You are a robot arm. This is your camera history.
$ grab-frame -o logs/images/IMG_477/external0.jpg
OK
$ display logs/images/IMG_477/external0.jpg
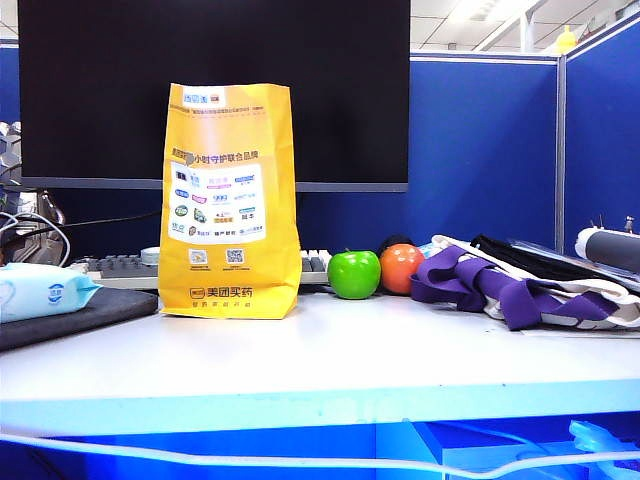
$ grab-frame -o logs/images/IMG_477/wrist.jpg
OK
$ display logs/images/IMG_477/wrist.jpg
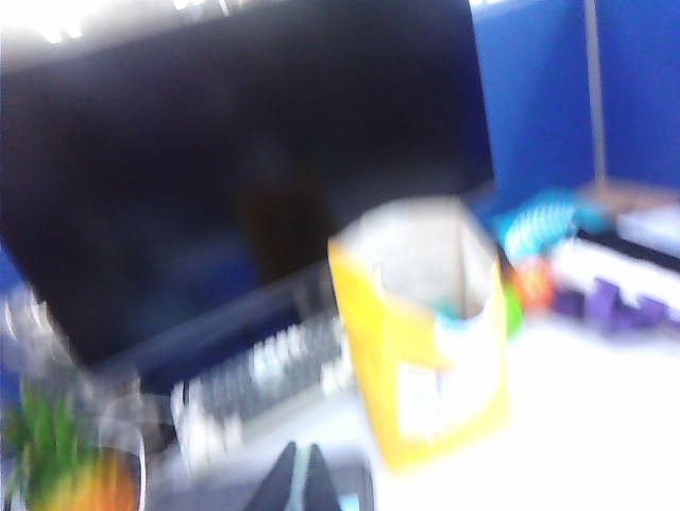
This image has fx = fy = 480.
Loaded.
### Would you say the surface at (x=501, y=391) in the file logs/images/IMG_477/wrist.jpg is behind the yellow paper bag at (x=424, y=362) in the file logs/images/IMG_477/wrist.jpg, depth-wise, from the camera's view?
yes

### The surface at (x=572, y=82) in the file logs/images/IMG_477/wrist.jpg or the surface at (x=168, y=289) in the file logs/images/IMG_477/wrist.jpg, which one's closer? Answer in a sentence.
The surface at (x=168, y=289) in the file logs/images/IMG_477/wrist.jpg is closer to the camera.

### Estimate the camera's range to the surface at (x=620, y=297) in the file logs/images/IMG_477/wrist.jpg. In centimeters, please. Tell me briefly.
About 61.8 cm.

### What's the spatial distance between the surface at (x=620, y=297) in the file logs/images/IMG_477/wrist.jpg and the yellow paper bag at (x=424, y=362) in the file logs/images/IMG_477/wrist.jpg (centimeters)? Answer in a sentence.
It comes to 34.8 cm.

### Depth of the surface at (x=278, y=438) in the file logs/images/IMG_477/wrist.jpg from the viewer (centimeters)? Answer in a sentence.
That's 63.1 cm.

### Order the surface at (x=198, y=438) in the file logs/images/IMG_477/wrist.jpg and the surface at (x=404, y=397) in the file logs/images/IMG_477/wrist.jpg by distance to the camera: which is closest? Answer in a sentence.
The surface at (x=404, y=397) in the file logs/images/IMG_477/wrist.jpg is nearer.

